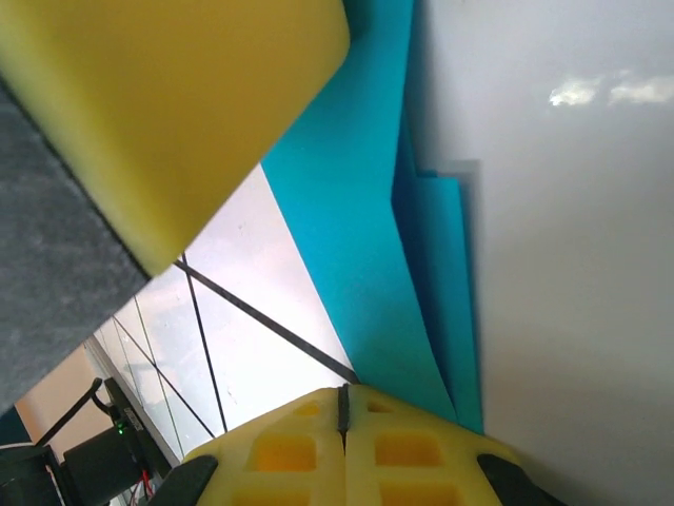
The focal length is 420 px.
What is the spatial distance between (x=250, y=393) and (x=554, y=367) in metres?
0.12

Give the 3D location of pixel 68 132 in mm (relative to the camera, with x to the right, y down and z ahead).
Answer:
(-23, -11, 36)

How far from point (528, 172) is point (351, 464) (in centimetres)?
4.7

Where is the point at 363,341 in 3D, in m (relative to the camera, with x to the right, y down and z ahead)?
(0.006, 0.017, 0.085)

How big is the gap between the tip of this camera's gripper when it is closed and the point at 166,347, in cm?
16.3

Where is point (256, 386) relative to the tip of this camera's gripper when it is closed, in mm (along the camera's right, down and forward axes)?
(-30, 10, 49)

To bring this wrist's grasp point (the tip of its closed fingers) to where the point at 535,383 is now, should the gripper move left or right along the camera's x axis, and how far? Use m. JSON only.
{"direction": "right", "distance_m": 0.026}

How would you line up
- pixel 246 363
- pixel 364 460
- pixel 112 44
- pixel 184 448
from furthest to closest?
pixel 184 448 > pixel 246 363 > pixel 364 460 > pixel 112 44

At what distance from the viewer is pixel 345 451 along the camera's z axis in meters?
0.07

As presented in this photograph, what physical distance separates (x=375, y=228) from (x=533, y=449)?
42 mm

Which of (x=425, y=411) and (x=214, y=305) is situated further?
(x=214, y=305)

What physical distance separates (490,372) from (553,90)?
0.135 ft

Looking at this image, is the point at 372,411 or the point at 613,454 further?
the point at 372,411

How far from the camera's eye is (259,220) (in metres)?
0.10

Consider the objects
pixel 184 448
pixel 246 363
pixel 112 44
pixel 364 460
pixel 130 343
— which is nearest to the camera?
pixel 112 44

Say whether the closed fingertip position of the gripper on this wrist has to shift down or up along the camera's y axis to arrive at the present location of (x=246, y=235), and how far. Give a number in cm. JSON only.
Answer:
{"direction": "up", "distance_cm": 4.0}

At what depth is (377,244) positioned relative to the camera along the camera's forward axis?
0.07 m

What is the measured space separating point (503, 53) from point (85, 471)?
0.48 meters

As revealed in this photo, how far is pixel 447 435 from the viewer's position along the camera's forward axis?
2.68 inches

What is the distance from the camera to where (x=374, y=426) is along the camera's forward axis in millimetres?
71

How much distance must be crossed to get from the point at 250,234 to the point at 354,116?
0.05 m

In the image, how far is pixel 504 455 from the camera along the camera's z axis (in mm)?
63

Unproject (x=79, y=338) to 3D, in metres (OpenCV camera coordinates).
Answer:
(-0.028, 0.009, 0.045)

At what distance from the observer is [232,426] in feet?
0.59

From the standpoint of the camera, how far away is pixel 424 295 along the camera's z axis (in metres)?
0.07

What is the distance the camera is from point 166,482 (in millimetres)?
58
